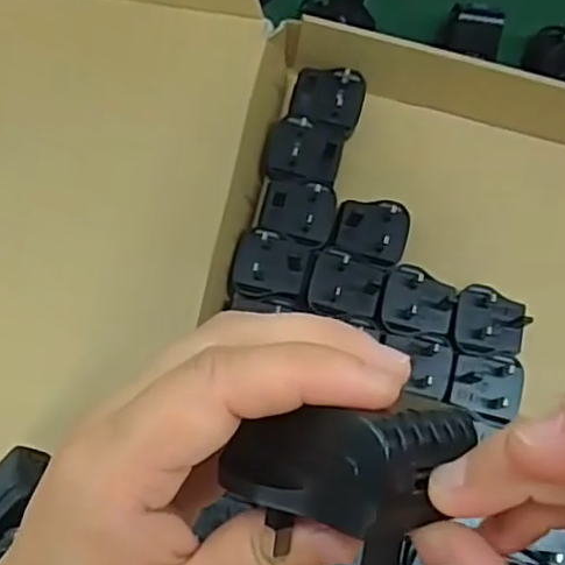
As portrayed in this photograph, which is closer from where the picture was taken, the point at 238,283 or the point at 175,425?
the point at 175,425

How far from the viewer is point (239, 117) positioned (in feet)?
1.565

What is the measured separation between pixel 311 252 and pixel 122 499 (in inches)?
13.71

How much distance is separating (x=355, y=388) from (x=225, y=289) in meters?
0.337

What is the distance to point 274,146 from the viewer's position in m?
0.512

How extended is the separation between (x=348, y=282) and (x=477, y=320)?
0.090m

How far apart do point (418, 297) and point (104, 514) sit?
14.50 inches

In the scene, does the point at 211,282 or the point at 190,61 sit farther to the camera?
the point at 190,61

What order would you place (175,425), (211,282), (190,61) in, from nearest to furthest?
(175,425), (211,282), (190,61)

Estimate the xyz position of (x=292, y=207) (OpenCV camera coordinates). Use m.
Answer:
(0.006, -0.049, 0.492)

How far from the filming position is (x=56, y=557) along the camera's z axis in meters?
0.146

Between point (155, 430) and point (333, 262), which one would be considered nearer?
point (155, 430)

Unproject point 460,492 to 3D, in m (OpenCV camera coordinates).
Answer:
(0.036, 0.042, 0.140)

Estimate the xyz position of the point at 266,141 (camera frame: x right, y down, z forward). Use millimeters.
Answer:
(-12, -97, 512)

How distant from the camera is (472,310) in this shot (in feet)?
1.596

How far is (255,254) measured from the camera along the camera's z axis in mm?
477

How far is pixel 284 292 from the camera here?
47.2cm

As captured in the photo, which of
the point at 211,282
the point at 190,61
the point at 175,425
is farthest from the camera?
the point at 190,61

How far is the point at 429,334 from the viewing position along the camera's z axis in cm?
48.3

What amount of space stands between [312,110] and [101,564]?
0.412m

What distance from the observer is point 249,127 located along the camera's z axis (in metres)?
0.482

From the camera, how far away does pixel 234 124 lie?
47.5 centimetres

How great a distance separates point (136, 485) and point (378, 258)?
1.191 ft
